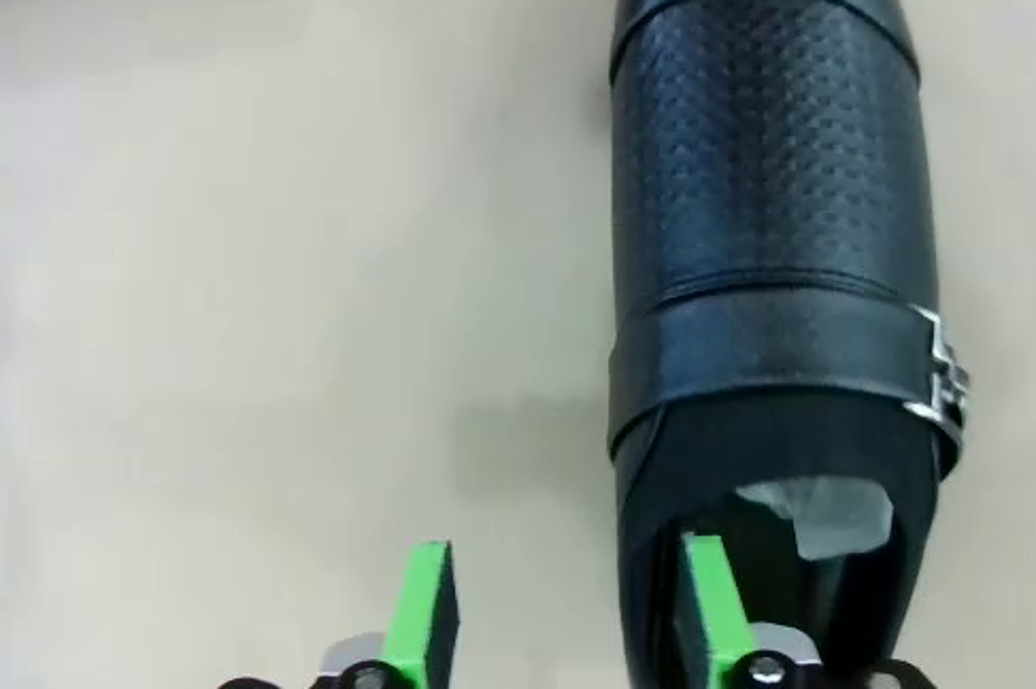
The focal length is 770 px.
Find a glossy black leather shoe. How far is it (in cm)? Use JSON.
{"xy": [786, 379], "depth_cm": 14.2}
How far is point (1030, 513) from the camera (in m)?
0.232
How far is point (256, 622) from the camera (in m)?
0.280
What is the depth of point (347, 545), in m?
0.264
